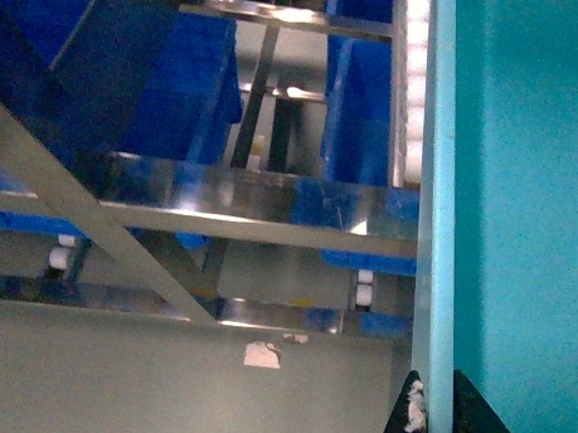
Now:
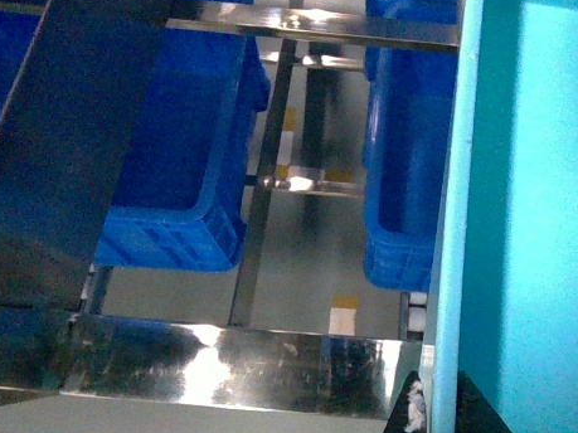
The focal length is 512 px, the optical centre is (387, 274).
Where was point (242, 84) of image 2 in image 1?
[223, 91]
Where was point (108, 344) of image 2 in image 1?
[137, 173]
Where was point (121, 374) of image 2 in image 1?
[145, 191]
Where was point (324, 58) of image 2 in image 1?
[290, 91]
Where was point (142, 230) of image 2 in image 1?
hidden
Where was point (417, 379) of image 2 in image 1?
on the gripper
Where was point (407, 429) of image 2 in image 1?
on the gripper
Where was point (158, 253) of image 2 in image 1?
hidden
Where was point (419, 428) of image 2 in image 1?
on the gripper
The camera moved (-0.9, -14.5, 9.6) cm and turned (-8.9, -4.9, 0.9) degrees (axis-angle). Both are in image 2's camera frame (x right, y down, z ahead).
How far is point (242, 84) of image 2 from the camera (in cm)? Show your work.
Match in image 1: (223, 91)
Lens distortion: small
Without the rotation = (223, 91) rotated by (8.9, 4.9, -0.9) degrees = (257, 4)
Disparity in y = 4 − 84 = -80 px
Pixels from centre = 4 − 274 = -270 px
Depth = (focal length × move down − pixels from centre × move ahead) ÷ disparity = (512 × (-14.5) − (-270) × 9.6) ÷ (-80) = (-7424 − (-2592)) ÷ (-80) = -4832 ÷ (-80) = 60.4 cm
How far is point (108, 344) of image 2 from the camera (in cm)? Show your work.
Match in image 1: (137, 173)
Lens distortion: small
Without the rotation = (137, 173) rotated by (8.9, 4.9, -0.9) degrees = (178, 96)
Disparity in y = 96 − 344 = -248 px
Pixels from centre = 96 − 274 = -178 px
Depth = (focal length × move down − pixels from centre × move ahead) ÷ disparity = (512 × (-14.5) − (-178) × 9.6) ÷ (-248) = (-7424 − (-1708.8)) ÷ (-248) = -5715.2 ÷ (-248) = 23.0 cm
